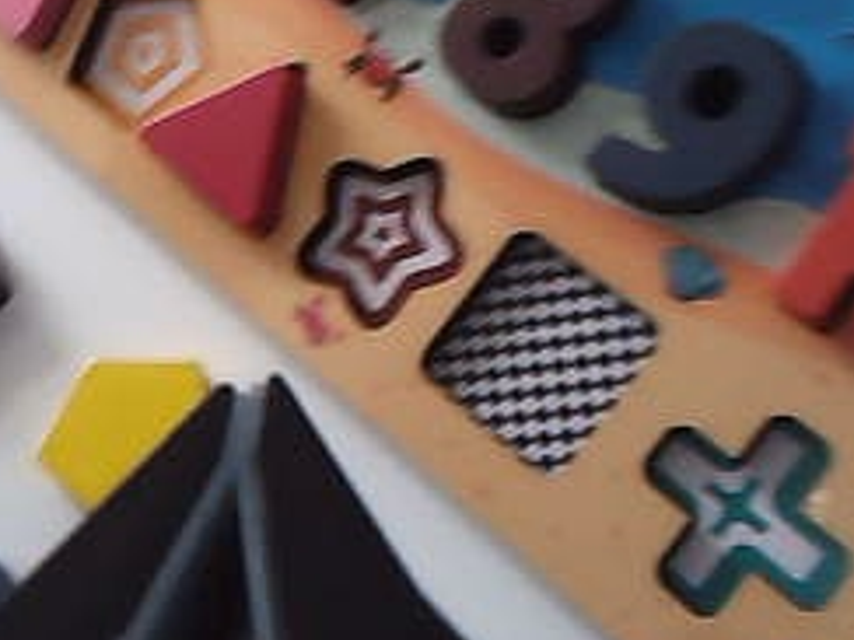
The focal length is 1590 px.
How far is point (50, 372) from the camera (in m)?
0.319
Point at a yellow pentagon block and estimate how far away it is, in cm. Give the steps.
Pixel: (131, 400)
Opposite edges: (57, 476), (164, 362)
Span in pixels = sqrt((164 - 57)**2 + (476 - 362)**2) = 156 px
Real span ~ 2.9 cm
Depth = focal length * real span / span in pixels = 1590 * 2.9 / 156 = 29.6 cm
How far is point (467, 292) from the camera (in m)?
0.290
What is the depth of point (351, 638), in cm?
9.5
